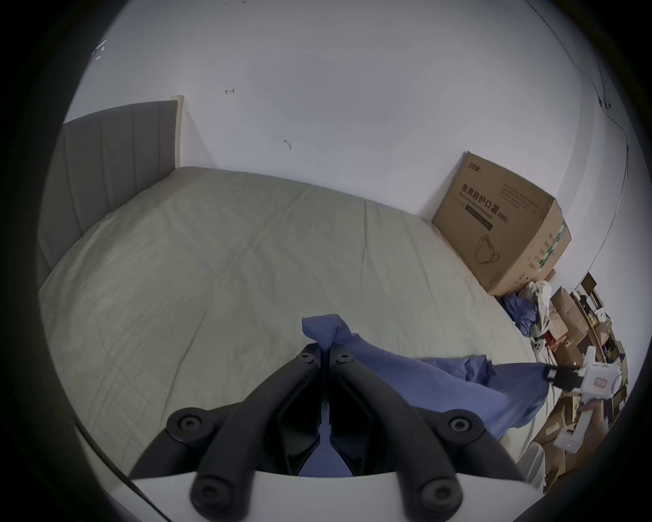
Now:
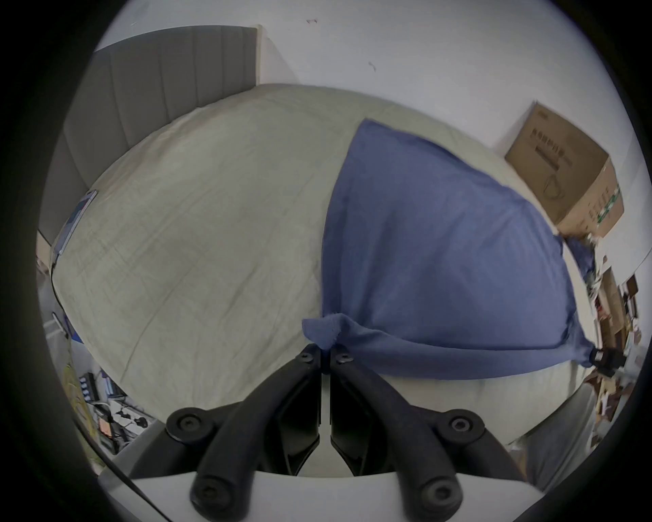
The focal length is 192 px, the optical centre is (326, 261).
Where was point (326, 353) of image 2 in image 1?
on the gripper
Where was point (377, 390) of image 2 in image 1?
on the gripper
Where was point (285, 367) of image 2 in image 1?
on the gripper
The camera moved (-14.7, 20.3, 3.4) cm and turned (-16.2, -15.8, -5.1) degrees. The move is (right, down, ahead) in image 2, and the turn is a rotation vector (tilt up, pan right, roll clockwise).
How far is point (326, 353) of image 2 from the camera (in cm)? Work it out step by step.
Match in image 1: it moves with the camera, so can't triangulate
Depth ≈ 10.1 cm
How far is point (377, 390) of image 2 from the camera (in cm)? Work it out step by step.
Match in image 1: it moves with the camera, so can't triangulate
Depth ≈ 6.3 cm
